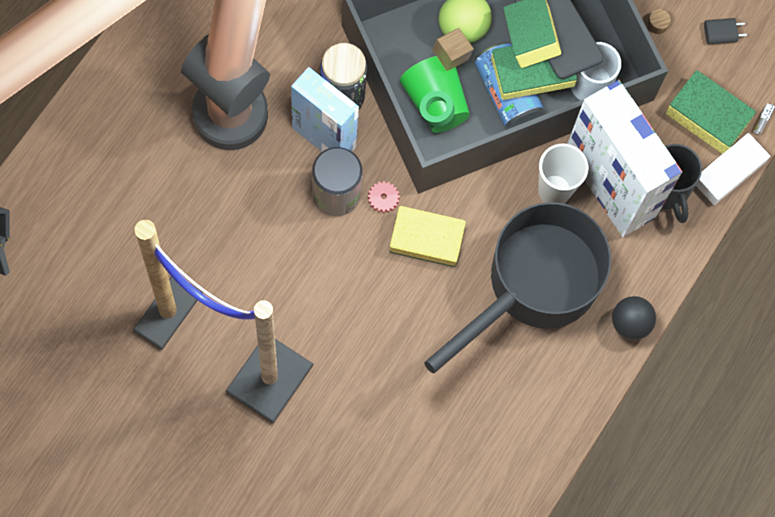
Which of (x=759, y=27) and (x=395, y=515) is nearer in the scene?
(x=395, y=515)

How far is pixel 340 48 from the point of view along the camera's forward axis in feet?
9.013

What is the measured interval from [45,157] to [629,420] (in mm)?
1349

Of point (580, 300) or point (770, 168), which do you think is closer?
point (580, 300)

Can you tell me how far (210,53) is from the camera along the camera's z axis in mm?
2613

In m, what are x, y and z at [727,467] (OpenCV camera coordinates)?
(0.657, 0.403, 3.597)

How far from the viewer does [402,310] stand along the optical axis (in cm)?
277.9

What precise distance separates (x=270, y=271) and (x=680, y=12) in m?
0.771

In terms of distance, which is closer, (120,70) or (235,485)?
(235,485)

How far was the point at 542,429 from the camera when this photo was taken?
2.736m

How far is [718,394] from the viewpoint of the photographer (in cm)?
363.7

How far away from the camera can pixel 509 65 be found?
278.7cm

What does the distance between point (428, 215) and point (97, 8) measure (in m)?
0.692

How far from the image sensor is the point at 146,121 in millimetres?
2849

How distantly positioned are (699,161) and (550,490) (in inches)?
21.18

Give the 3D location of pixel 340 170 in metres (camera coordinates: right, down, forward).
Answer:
(-0.069, -0.129, 2.722)

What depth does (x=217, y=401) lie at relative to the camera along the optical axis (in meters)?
2.728
